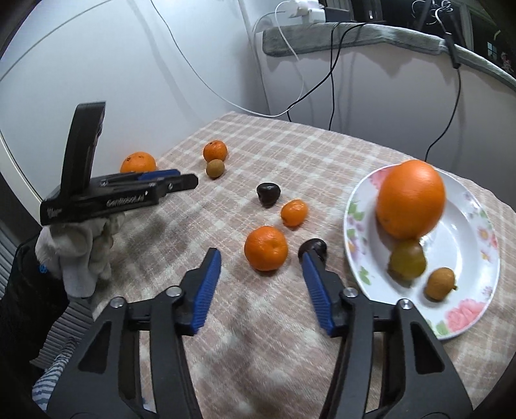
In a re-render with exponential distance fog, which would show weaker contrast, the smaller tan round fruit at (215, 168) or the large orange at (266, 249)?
The smaller tan round fruit

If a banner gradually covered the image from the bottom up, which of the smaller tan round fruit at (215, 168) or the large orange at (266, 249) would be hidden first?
The large orange

